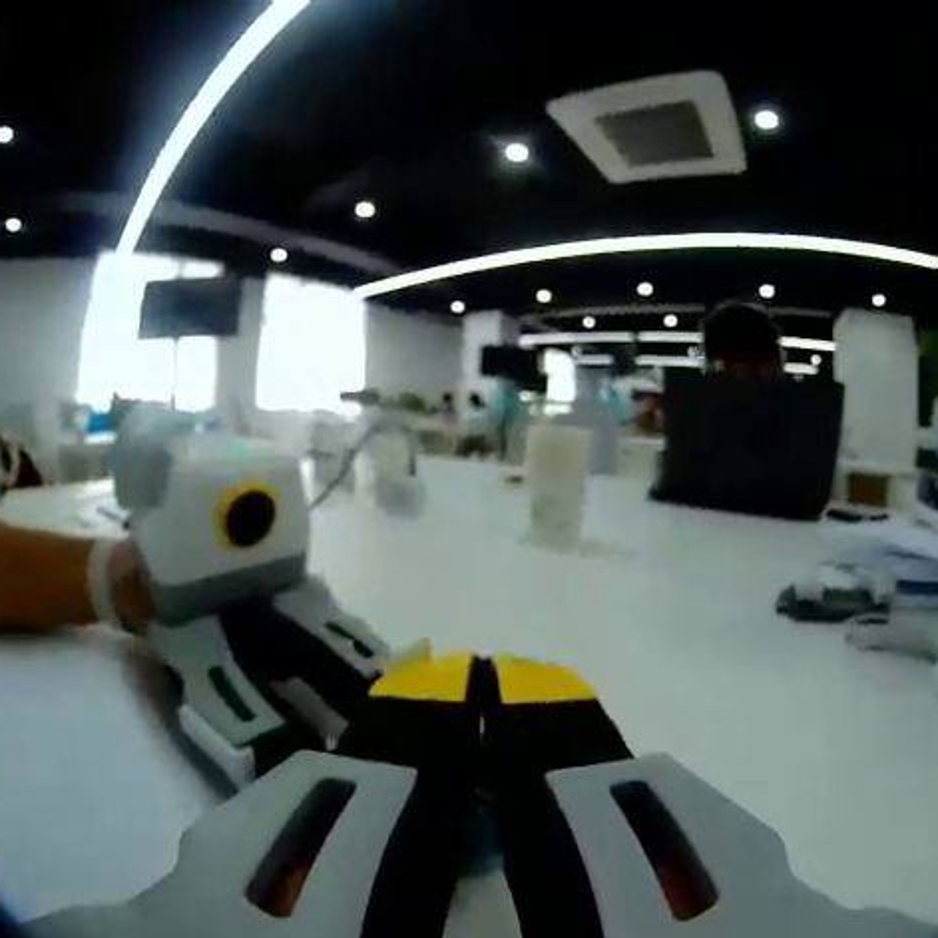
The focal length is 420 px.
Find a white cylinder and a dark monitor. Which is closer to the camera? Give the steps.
White cylinder: pixel (558, 449), depth ≈ 44.2 cm
Dark monitor: pixel (178, 307), depth ≈ 172.4 cm
Comparison: 44.2 < 172.4
Closer to the camera: white cylinder
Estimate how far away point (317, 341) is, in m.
5.107
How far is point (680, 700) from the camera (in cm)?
18.1
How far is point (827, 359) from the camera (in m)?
4.248
